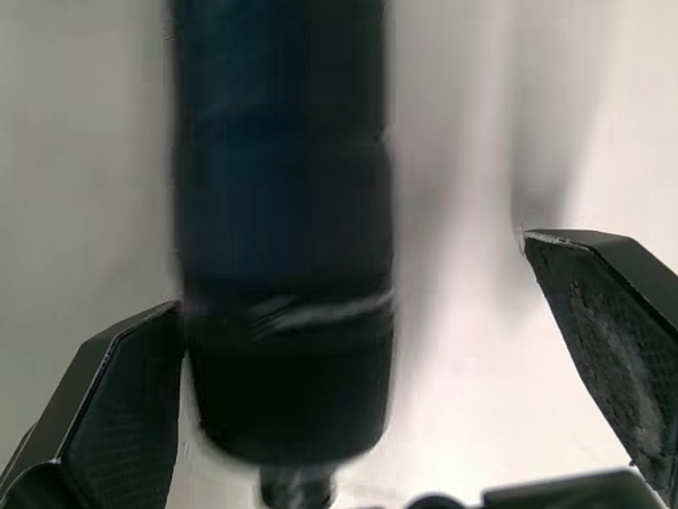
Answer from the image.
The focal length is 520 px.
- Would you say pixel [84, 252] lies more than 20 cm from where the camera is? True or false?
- False.
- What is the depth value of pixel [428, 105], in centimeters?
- Approx. 10 cm.
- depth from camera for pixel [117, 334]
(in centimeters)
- Approx. 8 cm.
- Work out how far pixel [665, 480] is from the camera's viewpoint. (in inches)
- Approx. 3 in.
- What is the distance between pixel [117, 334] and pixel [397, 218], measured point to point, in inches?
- Approx. 2 in.
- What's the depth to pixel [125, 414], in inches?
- Approx. 3 in.
